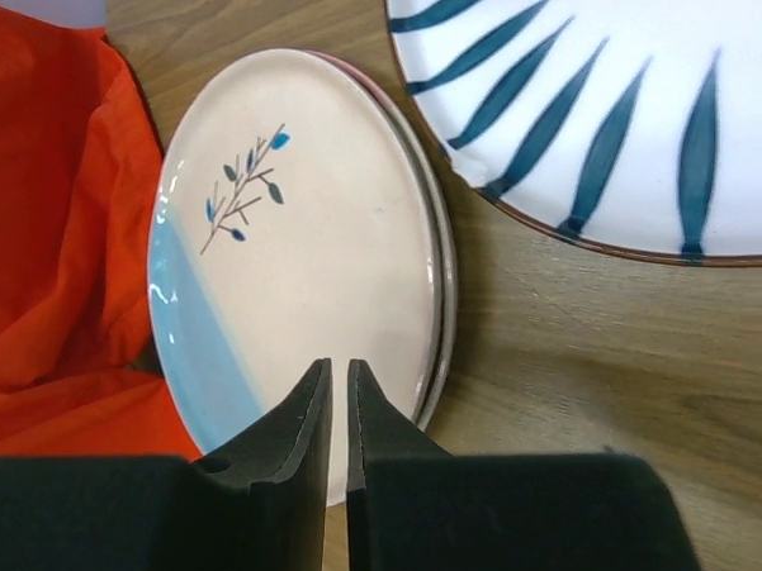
The left-right offset of the plate at <602, 119> with respect to the end effector is 7 centimetres right.
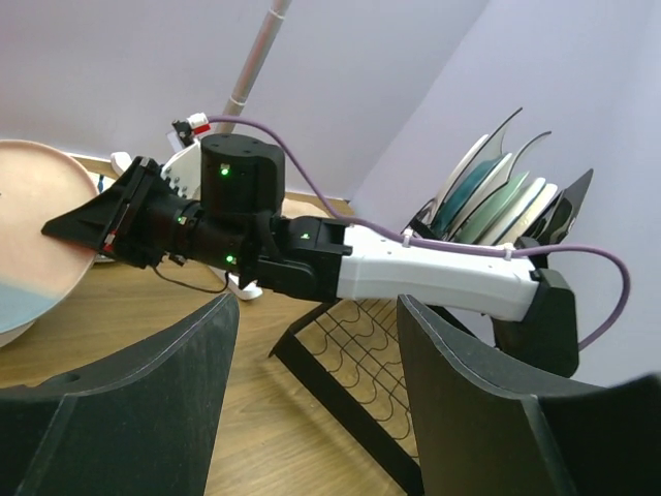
The left-right offset of the plate at <44, 183> with respect to the end effector is 29 centimetres left.
